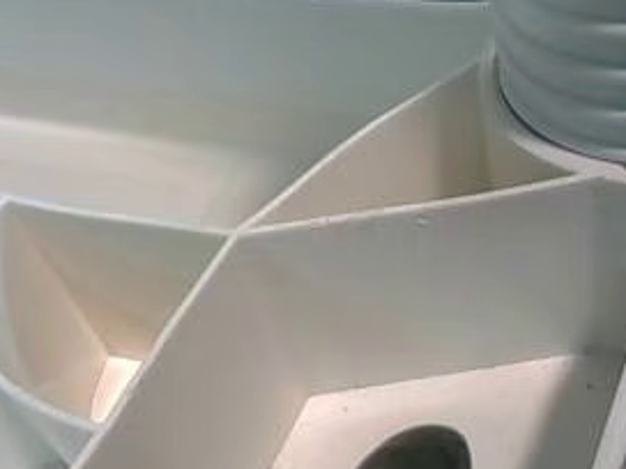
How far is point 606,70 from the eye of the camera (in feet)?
0.340

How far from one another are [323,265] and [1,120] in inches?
4.90

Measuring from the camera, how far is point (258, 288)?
13.9 centimetres

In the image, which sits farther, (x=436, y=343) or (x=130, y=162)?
(x=130, y=162)

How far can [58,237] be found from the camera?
0.154 m

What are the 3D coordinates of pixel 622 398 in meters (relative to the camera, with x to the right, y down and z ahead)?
(0.030, 0.016, 0.087)

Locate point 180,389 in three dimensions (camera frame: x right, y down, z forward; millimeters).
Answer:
(-17, 21, 128)

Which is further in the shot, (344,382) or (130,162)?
(130,162)

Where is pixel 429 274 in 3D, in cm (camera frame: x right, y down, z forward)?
(1.6, 0.6, 13.1)

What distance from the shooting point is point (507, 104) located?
0.440 feet

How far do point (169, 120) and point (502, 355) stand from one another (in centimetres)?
10.0

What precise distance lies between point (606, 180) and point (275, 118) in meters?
0.092

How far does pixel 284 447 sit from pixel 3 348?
1.71 inches

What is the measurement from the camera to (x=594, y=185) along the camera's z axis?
115 millimetres

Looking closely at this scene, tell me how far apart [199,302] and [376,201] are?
0.036m

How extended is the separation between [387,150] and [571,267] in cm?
4.0

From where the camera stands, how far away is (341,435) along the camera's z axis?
140 mm

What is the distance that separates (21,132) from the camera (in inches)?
8.96

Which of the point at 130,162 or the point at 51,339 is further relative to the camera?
the point at 130,162

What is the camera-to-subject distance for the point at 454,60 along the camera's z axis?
0.172 metres

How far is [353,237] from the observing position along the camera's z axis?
0.429 ft
